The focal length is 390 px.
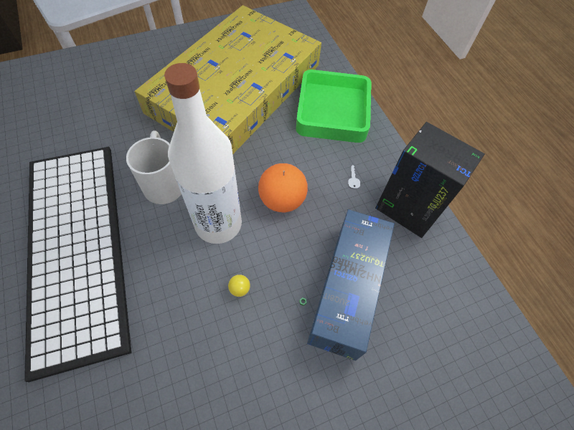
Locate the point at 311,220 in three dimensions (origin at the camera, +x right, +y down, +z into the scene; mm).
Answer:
(40, 9, 635)

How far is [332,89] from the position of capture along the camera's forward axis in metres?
0.777

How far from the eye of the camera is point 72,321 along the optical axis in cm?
52.6

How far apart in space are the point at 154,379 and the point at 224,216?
0.235 metres

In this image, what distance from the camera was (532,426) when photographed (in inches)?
19.73

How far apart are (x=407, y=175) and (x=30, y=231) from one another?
1.869ft

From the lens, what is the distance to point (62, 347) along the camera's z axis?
509 mm

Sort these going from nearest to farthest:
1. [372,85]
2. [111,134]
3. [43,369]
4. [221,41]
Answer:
[43,369] → [111,134] → [221,41] → [372,85]

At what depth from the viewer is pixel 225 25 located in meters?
0.777

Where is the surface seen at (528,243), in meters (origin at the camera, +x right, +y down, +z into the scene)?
(0.874, 0.103, 1.398)

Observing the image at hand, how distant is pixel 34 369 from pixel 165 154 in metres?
0.348

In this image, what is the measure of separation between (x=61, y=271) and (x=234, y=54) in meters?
0.483

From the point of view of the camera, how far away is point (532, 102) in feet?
5.719

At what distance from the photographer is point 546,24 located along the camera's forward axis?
202.7 cm

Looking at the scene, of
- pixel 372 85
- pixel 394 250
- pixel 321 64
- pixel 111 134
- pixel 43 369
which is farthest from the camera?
pixel 372 85

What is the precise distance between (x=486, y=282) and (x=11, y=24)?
2.143 m

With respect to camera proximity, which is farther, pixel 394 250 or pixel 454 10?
pixel 454 10

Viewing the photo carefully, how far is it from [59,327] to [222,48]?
1.820 feet

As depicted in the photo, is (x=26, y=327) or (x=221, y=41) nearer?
(x=26, y=327)

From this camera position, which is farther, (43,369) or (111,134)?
(111,134)

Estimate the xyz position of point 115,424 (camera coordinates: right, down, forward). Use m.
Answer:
(-0.214, 0.263, 0.484)

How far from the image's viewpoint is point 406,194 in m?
0.573

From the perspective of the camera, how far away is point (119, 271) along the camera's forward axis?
0.565 meters
